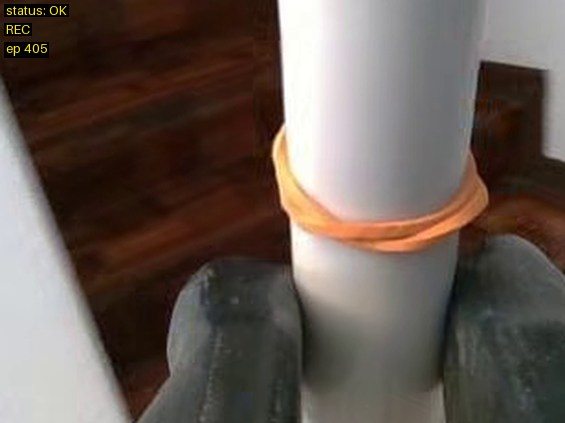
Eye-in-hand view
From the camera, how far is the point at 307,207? 3 inches
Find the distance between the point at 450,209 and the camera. 3 inches
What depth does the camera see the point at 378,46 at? 3 inches
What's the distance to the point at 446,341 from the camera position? 3 inches
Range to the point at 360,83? 3 inches
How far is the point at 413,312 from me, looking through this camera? 3 inches
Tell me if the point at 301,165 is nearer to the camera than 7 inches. Yep
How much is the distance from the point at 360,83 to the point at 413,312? 1 inch
